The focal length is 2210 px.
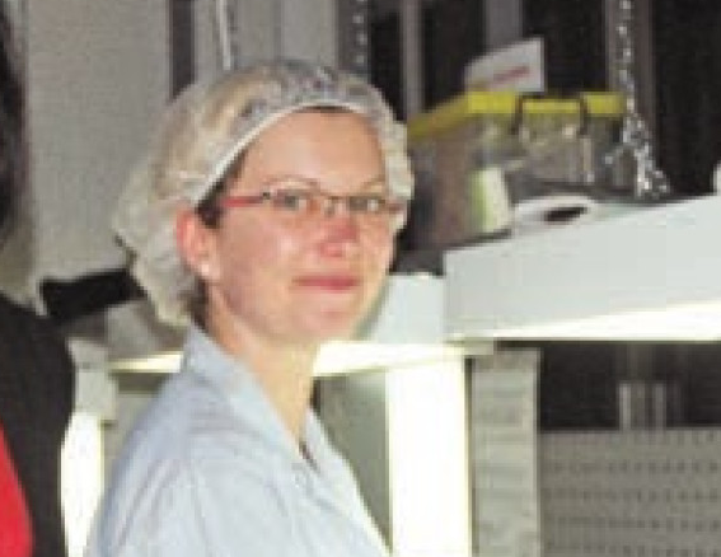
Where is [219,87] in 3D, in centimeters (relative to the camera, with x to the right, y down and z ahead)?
(-14, -19, 224)

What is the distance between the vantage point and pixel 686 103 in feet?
16.3

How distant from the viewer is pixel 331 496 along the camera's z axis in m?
2.09

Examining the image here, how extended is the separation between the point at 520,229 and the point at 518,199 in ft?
0.80

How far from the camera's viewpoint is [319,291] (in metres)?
2.14

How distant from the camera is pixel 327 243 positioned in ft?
7.03

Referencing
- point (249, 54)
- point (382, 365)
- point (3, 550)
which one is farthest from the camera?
point (249, 54)

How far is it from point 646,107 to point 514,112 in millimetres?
1546

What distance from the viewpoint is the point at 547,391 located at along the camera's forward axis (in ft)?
15.3

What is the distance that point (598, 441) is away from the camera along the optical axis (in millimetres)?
4084

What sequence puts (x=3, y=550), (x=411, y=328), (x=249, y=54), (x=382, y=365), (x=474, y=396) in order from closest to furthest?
(x=3, y=550) < (x=411, y=328) < (x=382, y=365) < (x=474, y=396) < (x=249, y=54)

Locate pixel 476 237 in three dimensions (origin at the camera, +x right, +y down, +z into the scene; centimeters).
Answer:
(14, -5, 274)

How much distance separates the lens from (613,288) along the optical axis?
185 centimetres

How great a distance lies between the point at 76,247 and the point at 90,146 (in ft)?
0.78

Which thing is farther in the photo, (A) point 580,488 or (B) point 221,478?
(A) point 580,488

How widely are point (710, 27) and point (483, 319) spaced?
3097mm

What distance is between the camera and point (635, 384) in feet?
14.9

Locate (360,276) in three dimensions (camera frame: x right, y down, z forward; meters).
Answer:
(0.00, 0.00, 2.15)

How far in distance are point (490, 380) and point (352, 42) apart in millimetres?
596

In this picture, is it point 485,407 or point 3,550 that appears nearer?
point 3,550

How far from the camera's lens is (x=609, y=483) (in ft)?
13.3

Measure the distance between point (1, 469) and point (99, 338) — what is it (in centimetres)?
180
